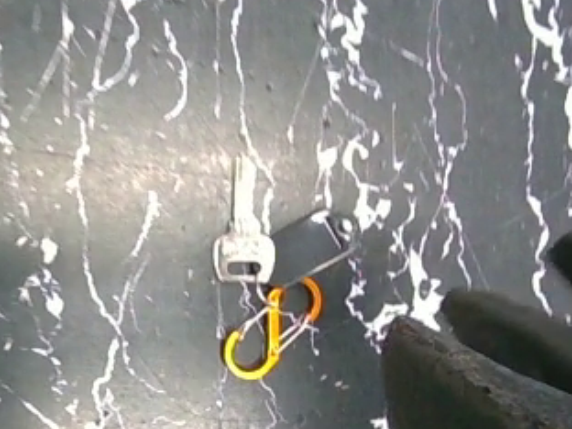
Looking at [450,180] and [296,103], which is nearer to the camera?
[296,103]

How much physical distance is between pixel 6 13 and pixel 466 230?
220 millimetres

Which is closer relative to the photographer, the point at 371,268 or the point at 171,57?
the point at 171,57

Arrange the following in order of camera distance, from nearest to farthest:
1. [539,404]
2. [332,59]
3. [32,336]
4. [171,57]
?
[539,404], [32,336], [171,57], [332,59]

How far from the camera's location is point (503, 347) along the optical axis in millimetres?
203

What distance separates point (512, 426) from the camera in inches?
3.77

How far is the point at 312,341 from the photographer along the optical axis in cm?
31.4

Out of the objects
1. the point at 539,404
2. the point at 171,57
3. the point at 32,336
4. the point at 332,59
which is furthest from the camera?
the point at 332,59

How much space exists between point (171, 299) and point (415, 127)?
5.25 inches

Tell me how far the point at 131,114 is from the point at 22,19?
2.22 inches

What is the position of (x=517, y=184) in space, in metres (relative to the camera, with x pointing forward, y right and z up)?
(0.352, 0.105, 0.014)

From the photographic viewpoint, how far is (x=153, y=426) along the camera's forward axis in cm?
28.8

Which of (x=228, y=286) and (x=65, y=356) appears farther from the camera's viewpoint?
(x=228, y=286)

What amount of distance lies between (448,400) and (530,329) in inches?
3.39

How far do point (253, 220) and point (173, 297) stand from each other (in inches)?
1.85

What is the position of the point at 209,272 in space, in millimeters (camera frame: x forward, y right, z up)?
(299, -32, -24)

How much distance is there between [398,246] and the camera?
0.33 meters

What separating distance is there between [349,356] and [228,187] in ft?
0.30

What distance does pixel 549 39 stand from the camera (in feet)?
1.18

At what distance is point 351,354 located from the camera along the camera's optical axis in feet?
1.05

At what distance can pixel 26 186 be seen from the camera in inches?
10.72

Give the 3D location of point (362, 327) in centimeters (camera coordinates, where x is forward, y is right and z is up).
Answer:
(32.3, 3.2, -5.0)

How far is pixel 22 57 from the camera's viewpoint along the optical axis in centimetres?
27.3
